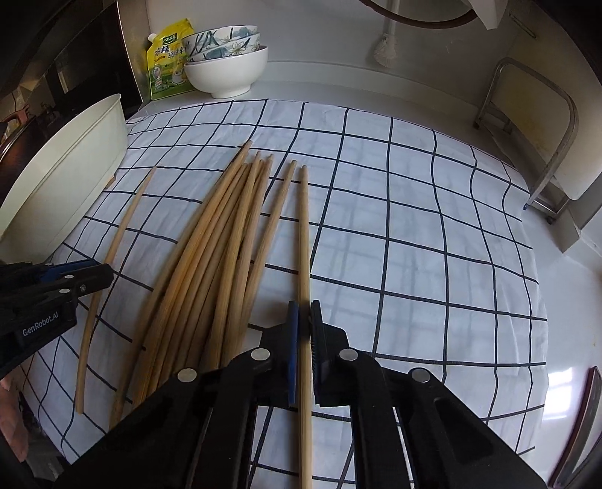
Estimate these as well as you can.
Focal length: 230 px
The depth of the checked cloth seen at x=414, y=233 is 155mm.
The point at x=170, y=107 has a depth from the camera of 305mm.
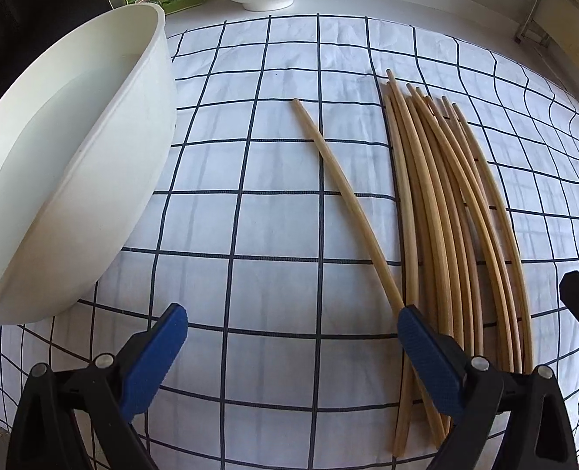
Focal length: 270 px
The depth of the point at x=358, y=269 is 135mm.
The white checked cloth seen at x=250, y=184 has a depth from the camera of 154mm.
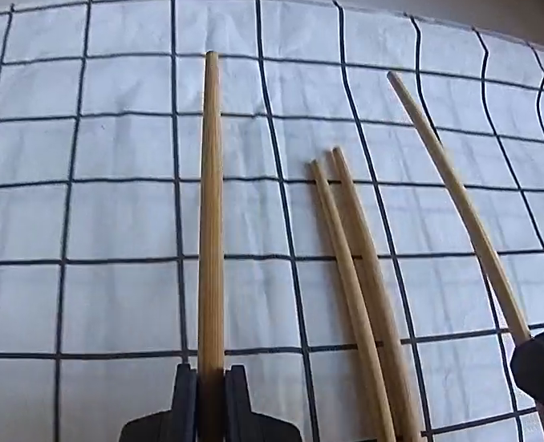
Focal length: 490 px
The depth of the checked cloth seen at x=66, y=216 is 193mm.
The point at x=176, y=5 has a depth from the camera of 251mm.
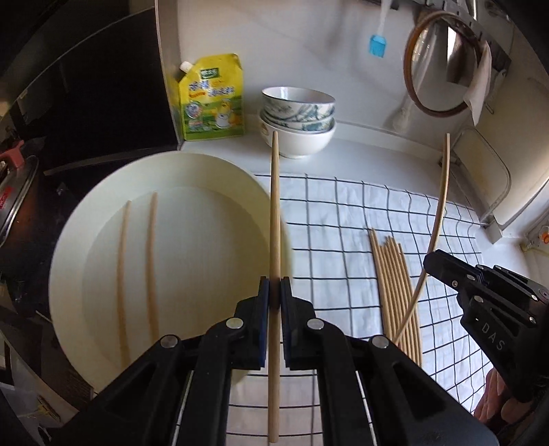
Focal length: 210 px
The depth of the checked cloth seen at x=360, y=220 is 303mm.
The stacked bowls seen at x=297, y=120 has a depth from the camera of 275mm.
